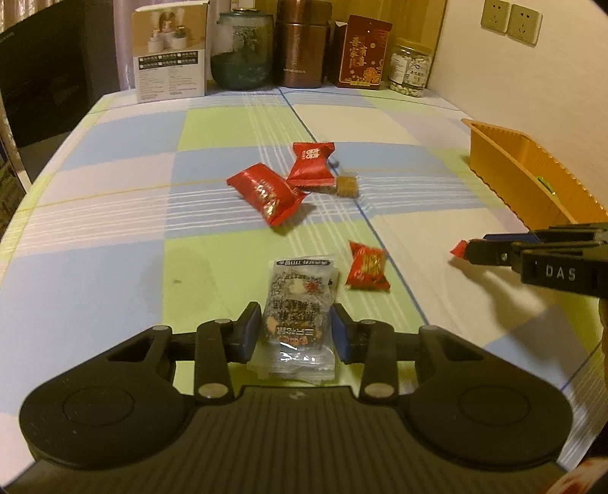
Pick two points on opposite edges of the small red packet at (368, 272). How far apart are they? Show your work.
Physical span ≈ 3.2 cm
Edge pixels: (367, 290), (371, 247)
Span in the image = √((371 - 367)² + (290 - 247)²) = 43 px
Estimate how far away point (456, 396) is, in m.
0.052
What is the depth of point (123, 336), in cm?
15.0
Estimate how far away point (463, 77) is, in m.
0.543
